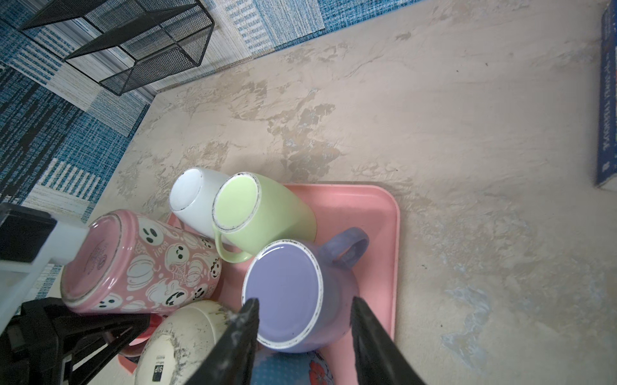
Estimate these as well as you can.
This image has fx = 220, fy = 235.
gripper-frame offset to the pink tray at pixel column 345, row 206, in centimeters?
The gripper should go 5.3 cm right, 4.9 cm down and 16.7 cm forward.
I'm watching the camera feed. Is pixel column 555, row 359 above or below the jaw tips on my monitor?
In the photo, pixel column 555, row 359 is below the jaw tips.
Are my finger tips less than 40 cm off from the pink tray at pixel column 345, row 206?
Yes
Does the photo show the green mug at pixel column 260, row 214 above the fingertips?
Yes.
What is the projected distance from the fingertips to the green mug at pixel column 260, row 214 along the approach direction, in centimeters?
Around 10.0 cm forward.
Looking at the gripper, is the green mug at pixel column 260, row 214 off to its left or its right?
Left, judging by the image.
